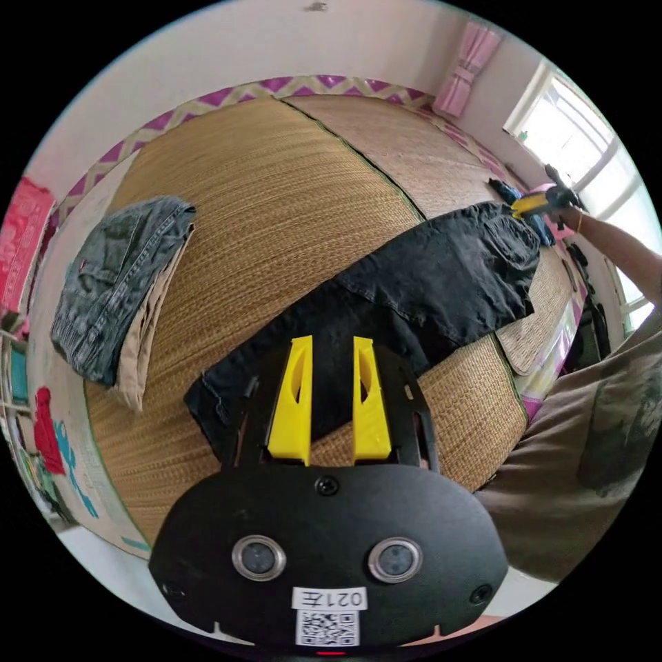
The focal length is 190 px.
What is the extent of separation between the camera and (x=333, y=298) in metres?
0.30

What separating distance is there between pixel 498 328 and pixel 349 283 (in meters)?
0.34

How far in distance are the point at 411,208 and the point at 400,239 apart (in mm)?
132

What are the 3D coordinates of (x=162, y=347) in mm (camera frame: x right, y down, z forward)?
(-293, 18, 257)

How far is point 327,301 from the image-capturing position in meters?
0.29

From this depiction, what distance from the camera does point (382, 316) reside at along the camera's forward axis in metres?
0.30

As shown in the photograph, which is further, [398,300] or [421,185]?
[421,185]

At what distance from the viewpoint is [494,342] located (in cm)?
32.2

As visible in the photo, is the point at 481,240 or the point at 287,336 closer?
the point at 287,336

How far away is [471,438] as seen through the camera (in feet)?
0.87

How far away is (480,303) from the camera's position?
0.33 meters

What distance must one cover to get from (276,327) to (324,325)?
7.1 centimetres

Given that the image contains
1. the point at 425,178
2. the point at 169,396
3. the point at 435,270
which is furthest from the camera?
the point at 425,178

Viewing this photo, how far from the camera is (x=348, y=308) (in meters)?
0.29

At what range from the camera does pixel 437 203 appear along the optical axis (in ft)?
1.32

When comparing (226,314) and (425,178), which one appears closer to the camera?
(226,314)

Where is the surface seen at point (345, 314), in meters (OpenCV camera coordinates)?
(0.020, -0.035, 0.292)

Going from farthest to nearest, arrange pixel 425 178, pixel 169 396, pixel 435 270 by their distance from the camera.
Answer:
1. pixel 425 178
2. pixel 435 270
3. pixel 169 396

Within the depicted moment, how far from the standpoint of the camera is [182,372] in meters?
0.25

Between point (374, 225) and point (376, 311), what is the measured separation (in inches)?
7.41

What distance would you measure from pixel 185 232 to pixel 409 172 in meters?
0.61

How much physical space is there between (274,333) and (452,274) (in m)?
0.36

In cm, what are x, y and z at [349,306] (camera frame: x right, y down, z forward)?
(2.5, -4.7, 29.5)
